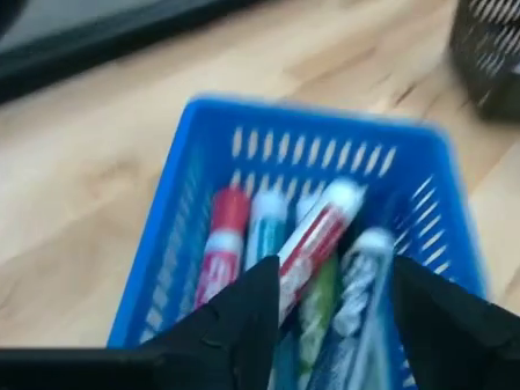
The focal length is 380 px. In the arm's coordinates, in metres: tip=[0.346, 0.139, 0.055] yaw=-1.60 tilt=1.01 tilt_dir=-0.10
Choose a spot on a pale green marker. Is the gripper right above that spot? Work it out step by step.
Pale green marker: pixel (320, 297)
Where the gripper would land: (320, 323)
Offset right in the image: about 0.000 m
Offset up in the image: about 0.010 m
Image right, in the arm's axes = (cos(yaw), sin(yaw)) = (cos(-1.60), sin(-1.60)) = (-0.029, -1.000)
Image up, in the arm's axes = (-sin(yaw), cos(yaw)) = (1.000, -0.029)
Move = offset right * image right + offset up * image up = 0.000 * (-0.029, -1.000) + 0.010 * (1.000, -0.029) = (0.010, 0.000) m
Target = tip + move = (0.346, 0.139) + (0.010, 0.000) = (0.356, 0.139) m
Length of the move = sqrt(0.010^2 + 0.000^2) = 0.010 m
Lined up (within 0.02 m)? 0.010 < 0.02, so yes
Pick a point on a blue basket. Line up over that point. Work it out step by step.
Blue basket: pixel (250, 144)
Where the gripper would land: (320, 323)
Offset right in the image: about -0.032 m
Offset up in the image: about 0.078 m
Image right, in the arm's axes = (cos(yaw), sin(yaw)) = (cos(-1.60), sin(-1.60)) = (-0.029, -1.000)
Image up, in the arm's axes = (-sin(yaw), cos(yaw)) = (1.000, -0.029)
Move = offset right * image right + offset up * image up = -0.032 * (-0.029, -1.000) + 0.078 * (1.000, -0.029) = (0.079, 0.030) m
Target = tip + move = (0.346, 0.139) + (0.079, 0.030) = (0.425, 0.169) m
Length of the move = sqrt(0.079^2 + 0.030^2) = 0.085 m
Lined up already (within 0.02 m)? 0.085 >= 0.02, so no
